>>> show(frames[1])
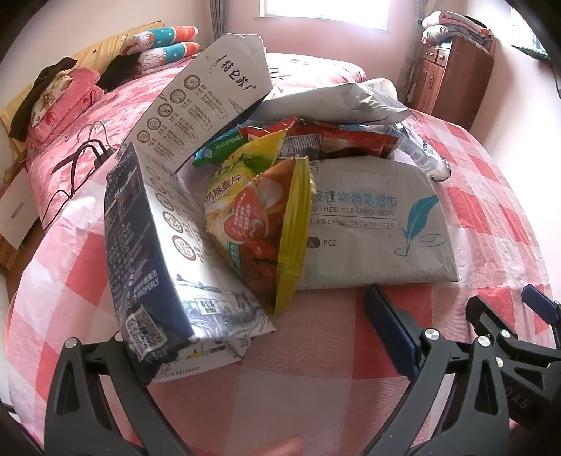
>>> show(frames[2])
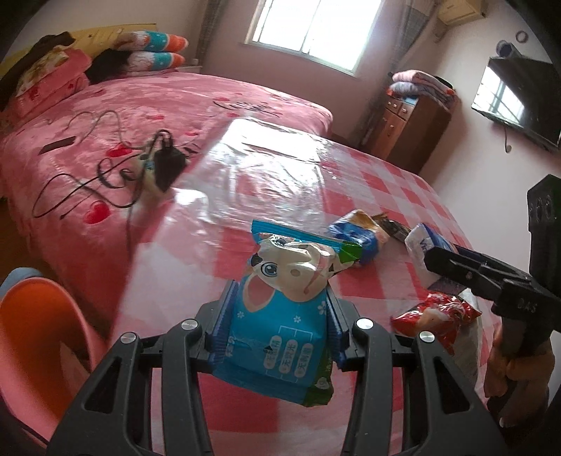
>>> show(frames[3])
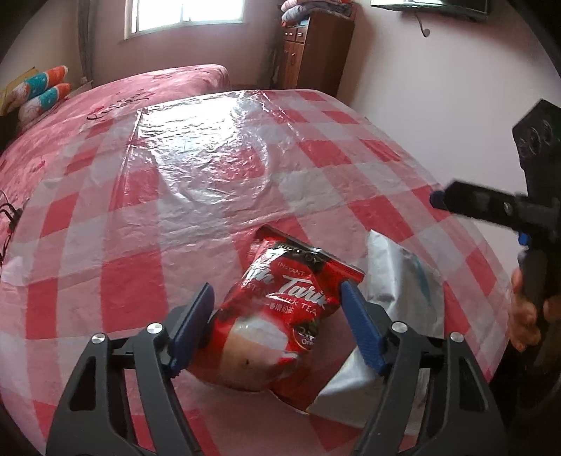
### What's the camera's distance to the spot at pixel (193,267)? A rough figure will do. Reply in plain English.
Relative to the camera, the spot at pixel (193,267) sits at a depth of 14cm.

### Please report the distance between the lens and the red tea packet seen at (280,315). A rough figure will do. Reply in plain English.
In this image, the depth of the red tea packet seen at (280,315) is roughly 9cm.

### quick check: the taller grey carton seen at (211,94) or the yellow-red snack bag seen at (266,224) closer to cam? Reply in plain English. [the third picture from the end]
Between the yellow-red snack bag seen at (266,224) and the taller grey carton seen at (211,94), the nearer to the camera turns out to be the yellow-red snack bag.

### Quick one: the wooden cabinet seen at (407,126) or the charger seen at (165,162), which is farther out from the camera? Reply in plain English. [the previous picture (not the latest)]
Of the charger seen at (165,162) and the wooden cabinet seen at (407,126), the more distant from the viewpoint is the wooden cabinet.

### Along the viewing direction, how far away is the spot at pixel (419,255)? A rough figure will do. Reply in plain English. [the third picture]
Along the camera's viewing axis, the spot at pixel (419,255) is 17cm out.

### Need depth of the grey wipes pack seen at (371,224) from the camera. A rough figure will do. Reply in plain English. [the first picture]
The grey wipes pack seen at (371,224) is at a depth of 11cm.

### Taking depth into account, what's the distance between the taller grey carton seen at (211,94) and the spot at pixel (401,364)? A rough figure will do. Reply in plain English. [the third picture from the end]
The actual distance between the taller grey carton seen at (211,94) and the spot at pixel (401,364) is close to 17cm.

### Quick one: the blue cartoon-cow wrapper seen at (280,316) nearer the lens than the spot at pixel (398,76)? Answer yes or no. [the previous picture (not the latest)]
Yes

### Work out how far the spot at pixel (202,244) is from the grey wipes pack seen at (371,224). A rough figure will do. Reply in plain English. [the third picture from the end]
Straight-line distance, the spot at pixel (202,244) to the grey wipes pack seen at (371,224): 9cm.

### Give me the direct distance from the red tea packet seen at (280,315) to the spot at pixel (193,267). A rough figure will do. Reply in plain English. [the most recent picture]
The estimated distance from the spot at pixel (193,267) to the red tea packet seen at (280,315) is 8cm.

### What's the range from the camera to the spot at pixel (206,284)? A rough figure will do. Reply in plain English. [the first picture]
The camera sees the spot at pixel (206,284) at a depth of 7cm.

